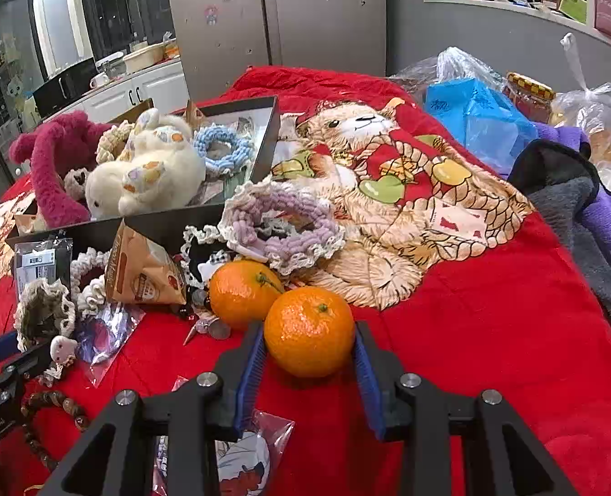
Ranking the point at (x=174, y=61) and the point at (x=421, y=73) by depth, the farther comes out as the point at (x=174, y=61).
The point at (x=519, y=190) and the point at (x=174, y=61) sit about 172.7 centimeters from each other.
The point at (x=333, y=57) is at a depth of 98.1 centimeters.
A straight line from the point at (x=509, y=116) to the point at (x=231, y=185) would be 26.8 centimeters long.
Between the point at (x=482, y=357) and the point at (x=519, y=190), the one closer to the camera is the point at (x=482, y=357).
